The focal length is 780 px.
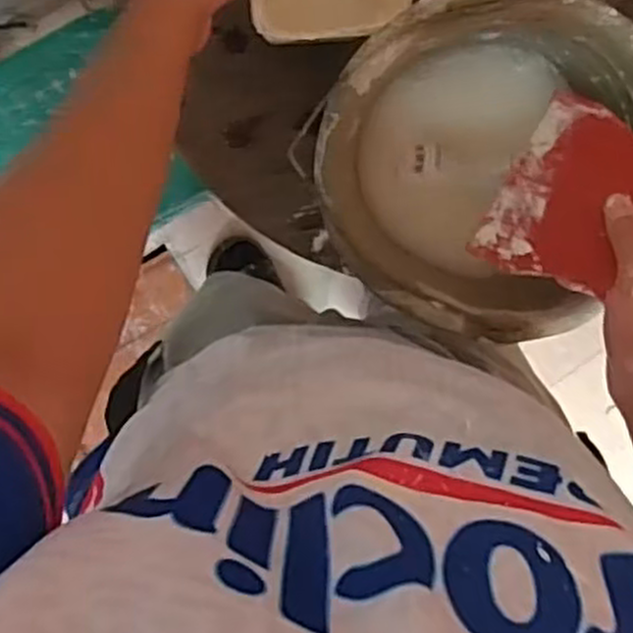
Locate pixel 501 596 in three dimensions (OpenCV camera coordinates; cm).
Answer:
(6.7, 9.8, 29.8)

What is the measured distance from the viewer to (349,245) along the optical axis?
53.1 cm

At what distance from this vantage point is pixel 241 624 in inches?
9.51

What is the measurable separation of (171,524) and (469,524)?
0.386 ft

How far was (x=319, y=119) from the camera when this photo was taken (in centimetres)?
51.6

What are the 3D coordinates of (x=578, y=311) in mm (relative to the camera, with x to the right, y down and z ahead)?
(184, -6, 550)

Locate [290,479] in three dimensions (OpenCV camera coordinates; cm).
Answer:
(-1.1, 6.9, 35.5)

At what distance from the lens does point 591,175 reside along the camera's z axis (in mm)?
485

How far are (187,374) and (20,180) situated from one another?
199 millimetres

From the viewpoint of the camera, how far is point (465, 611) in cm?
29.0

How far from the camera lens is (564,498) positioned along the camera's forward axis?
0.347 meters

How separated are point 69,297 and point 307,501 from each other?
0.136m

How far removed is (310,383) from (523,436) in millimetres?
107

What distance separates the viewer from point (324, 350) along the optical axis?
1.480 feet

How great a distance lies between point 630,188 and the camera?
1.540ft

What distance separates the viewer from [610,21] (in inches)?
20.23
